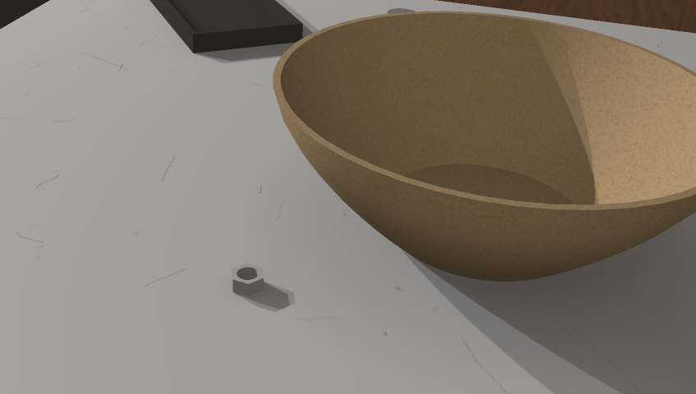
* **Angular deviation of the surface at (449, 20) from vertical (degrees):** 16
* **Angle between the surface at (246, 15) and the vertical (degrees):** 90
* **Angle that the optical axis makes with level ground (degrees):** 31
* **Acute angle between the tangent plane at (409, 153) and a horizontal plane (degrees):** 43
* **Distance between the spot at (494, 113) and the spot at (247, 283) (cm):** 14.0
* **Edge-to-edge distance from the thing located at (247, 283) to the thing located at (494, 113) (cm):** 3.3
